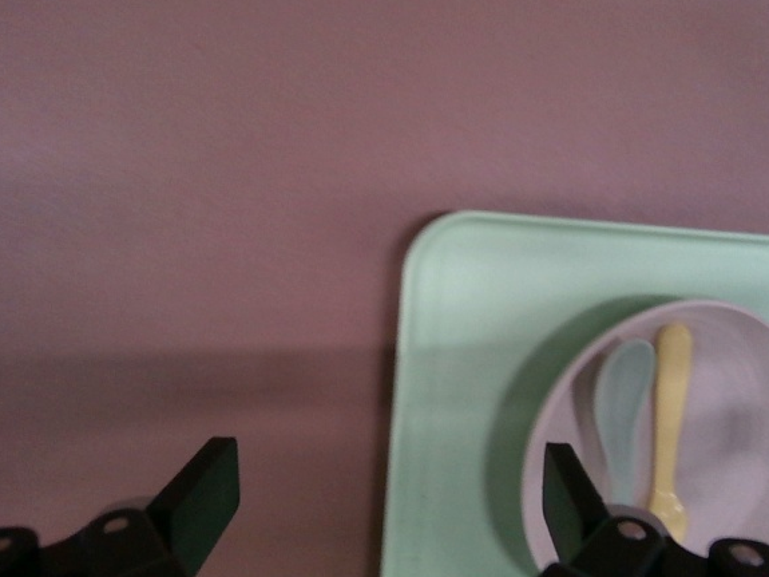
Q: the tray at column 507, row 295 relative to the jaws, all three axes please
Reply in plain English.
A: To get to the tray at column 507, row 295: 55 millimetres right, 41 millimetres up and 120 millimetres forward.
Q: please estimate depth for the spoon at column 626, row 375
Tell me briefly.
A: 294 millimetres, roughly.
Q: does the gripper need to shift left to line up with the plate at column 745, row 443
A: no
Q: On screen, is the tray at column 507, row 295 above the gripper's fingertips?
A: Yes.
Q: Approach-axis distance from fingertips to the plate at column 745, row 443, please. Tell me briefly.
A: 161 millimetres from the fingertips.
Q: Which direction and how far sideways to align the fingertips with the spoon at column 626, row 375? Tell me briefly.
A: Maybe 125 millimetres right.
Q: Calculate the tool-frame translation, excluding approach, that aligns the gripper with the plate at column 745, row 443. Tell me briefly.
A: It's 216 millimetres right and 60 millimetres down.
